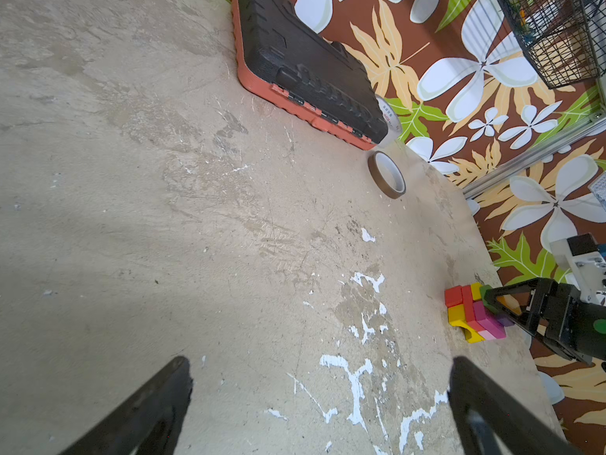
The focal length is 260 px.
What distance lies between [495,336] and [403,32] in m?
0.531

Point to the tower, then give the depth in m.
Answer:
(475,317), 0.387 m

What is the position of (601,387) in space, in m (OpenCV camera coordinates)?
(0.661, 0.330, 0.541)

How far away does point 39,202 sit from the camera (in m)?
0.175

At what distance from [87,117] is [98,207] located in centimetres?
7.4

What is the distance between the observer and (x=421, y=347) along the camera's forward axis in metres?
0.346

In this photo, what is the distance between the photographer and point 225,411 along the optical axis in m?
0.186

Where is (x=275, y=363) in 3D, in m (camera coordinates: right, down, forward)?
(-0.022, 0.104, 0.220)

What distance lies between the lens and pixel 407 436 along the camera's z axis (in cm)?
26.9

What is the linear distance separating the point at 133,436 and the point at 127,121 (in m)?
0.234

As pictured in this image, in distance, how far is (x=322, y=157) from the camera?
39.6 centimetres

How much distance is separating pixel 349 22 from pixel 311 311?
1.612ft

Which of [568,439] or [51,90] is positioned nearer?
[51,90]

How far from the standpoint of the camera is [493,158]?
76.7 centimetres

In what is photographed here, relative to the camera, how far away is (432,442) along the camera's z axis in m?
0.287

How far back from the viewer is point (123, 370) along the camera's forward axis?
0.165 meters

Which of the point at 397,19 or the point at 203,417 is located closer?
the point at 203,417
